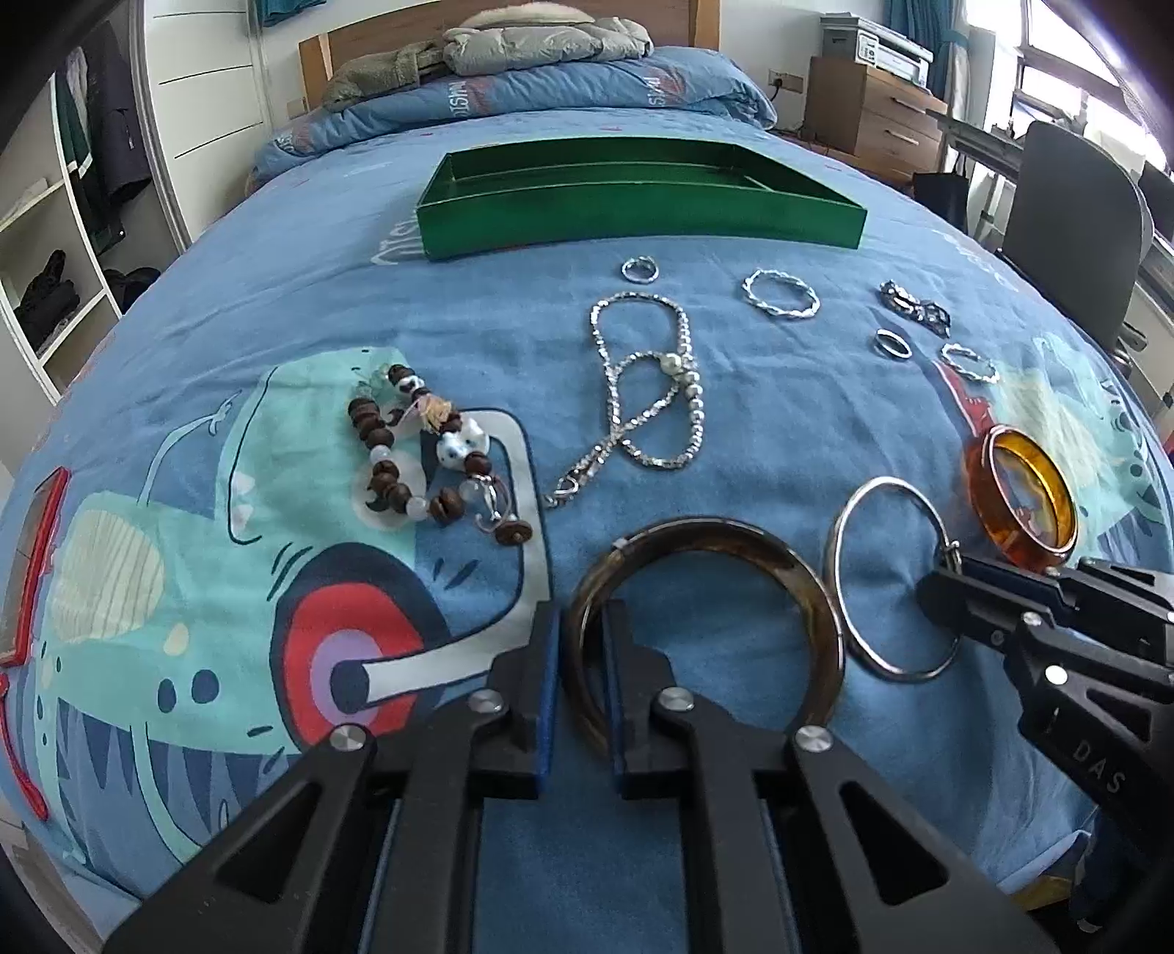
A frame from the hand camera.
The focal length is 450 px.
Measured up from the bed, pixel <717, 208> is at 1.7 cm.
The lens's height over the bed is 11.6 cm.
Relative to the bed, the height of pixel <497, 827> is 0.0 cm.
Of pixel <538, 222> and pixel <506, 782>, pixel <506, 782> is higher.
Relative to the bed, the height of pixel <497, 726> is 3.3 cm.
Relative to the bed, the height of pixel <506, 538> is 0.0 cm.
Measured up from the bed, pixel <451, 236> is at 1.7 cm.
